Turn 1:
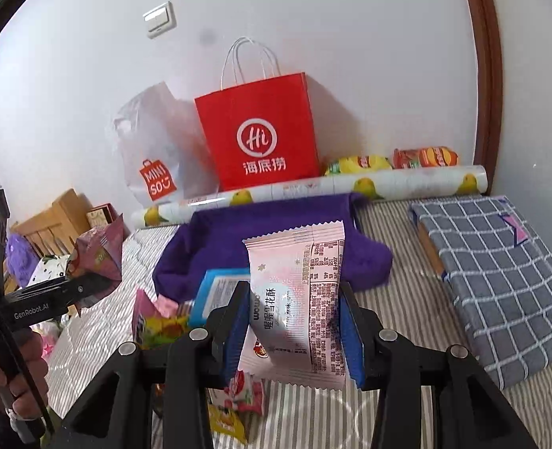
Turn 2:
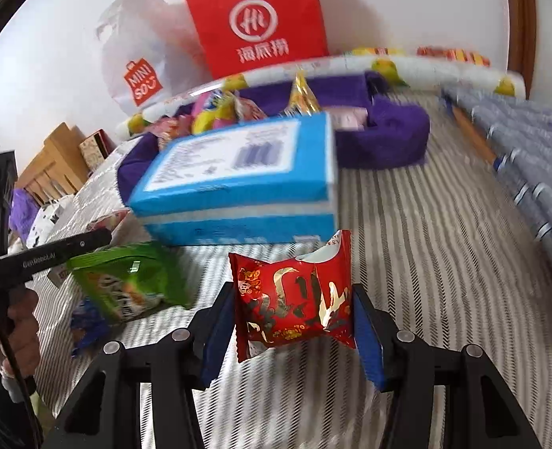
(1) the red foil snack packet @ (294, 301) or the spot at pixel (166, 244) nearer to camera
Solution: The red foil snack packet @ (294, 301)
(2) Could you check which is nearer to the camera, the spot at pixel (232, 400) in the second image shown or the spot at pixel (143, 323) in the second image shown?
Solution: The spot at pixel (232, 400) in the second image shown
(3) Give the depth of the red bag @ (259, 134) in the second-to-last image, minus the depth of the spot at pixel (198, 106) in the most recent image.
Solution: 0.211 meters
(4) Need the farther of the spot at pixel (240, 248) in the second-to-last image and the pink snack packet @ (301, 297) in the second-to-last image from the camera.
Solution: The spot at pixel (240, 248) in the second-to-last image
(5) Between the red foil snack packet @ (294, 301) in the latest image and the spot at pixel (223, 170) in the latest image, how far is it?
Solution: Roughly 0.094 meters
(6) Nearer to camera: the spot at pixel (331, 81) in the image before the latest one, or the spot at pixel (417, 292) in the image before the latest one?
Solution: The spot at pixel (417, 292) in the image before the latest one
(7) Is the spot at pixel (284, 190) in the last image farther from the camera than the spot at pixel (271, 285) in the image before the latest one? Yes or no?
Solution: Yes
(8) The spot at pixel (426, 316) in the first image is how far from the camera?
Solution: Roughly 0.243 meters
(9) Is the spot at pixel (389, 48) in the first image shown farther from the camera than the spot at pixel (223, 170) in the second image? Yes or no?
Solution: Yes
